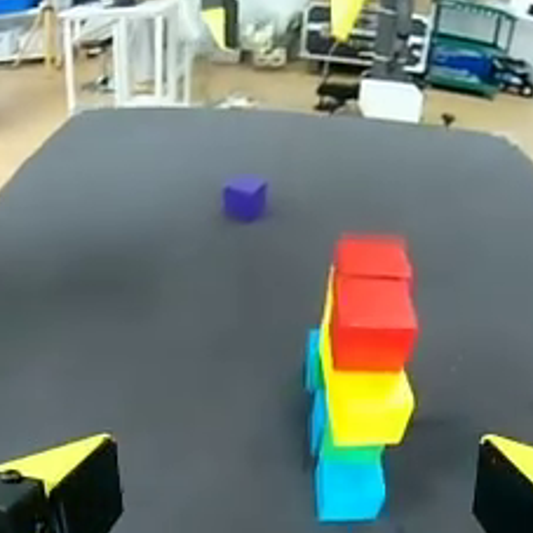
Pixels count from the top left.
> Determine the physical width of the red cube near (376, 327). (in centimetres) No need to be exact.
3 centimetres
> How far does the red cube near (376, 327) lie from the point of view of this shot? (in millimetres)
193 millimetres
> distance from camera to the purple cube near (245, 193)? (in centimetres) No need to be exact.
45 centimetres
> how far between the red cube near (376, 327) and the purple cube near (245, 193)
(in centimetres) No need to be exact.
28 centimetres
